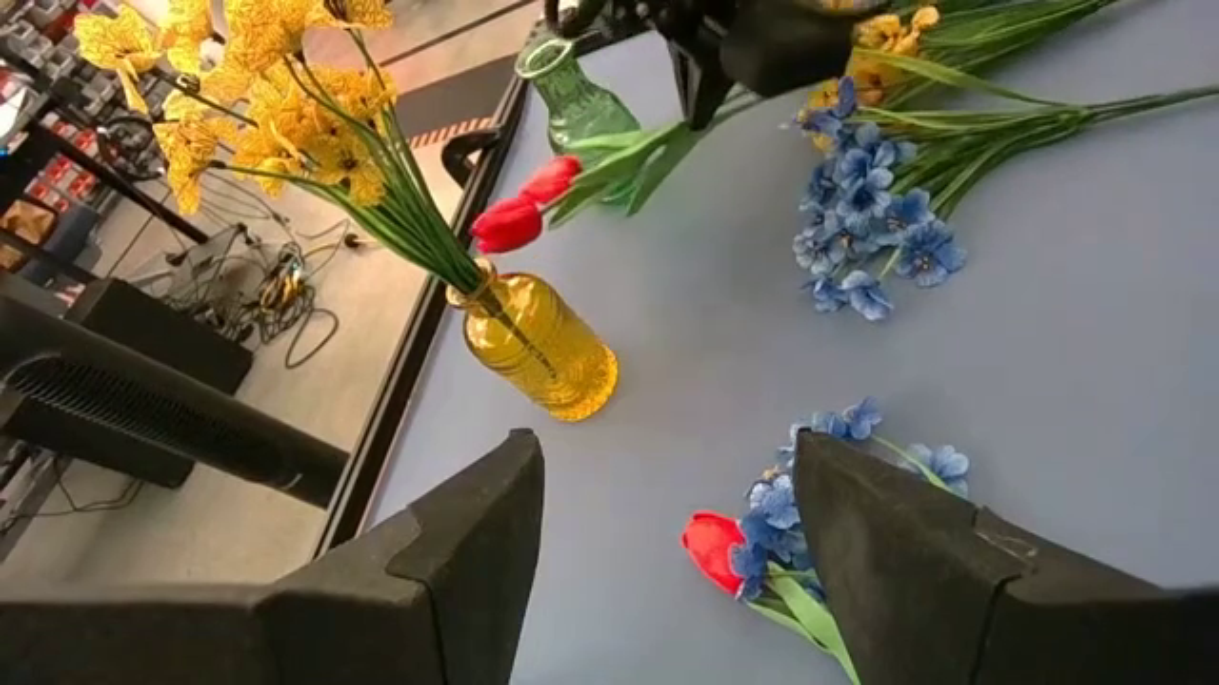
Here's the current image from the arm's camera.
Input: Which way would a fan aimed from the red tulip at (x=713, y=533) at the yellow vase at (x=530, y=341) push the air, right or left as seen by the camera?
Output: left
Input: Which way should the wrist shift in the image, left or right, to go from hovering above the yellow vase at (x=530, y=341) to hovering above the red tulip at (x=713, y=533)?
Output: right
